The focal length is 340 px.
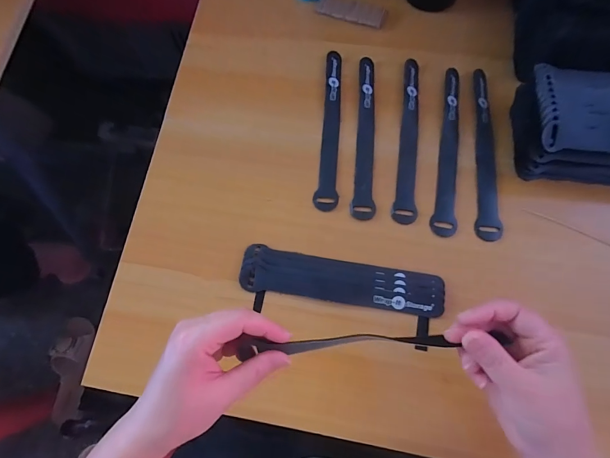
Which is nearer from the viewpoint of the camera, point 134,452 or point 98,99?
point 134,452

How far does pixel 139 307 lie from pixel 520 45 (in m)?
0.544

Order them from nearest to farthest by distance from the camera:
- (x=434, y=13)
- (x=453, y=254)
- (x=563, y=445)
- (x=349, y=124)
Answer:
(x=563, y=445)
(x=453, y=254)
(x=349, y=124)
(x=434, y=13)

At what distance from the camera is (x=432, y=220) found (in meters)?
0.357

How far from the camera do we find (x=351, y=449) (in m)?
0.364

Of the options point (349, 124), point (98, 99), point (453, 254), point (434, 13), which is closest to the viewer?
point (453, 254)

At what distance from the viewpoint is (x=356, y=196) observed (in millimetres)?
366

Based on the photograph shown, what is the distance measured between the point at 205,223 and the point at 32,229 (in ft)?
1.711

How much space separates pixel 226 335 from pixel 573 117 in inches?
14.53

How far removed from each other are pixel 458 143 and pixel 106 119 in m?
1.000

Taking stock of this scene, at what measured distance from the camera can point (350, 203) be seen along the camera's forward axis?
0.365 metres

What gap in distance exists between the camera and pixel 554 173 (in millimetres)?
354

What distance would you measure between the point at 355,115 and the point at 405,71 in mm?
89

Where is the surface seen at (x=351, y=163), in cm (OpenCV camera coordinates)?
(5.3, -7.4, 38.0)

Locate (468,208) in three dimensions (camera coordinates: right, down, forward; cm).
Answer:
(17.2, -2.2, 35.7)

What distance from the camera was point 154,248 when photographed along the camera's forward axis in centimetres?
38.0

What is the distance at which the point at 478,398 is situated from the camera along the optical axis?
0.974 feet

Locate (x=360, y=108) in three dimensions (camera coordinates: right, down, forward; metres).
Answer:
(0.065, -0.142, 0.399)

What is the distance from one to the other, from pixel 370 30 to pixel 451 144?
0.639ft

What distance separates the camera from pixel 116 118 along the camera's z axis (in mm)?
1010

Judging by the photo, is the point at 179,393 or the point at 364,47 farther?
the point at 364,47

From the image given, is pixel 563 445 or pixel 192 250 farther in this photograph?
pixel 192 250

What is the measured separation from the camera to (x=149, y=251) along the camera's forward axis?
376 millimetres
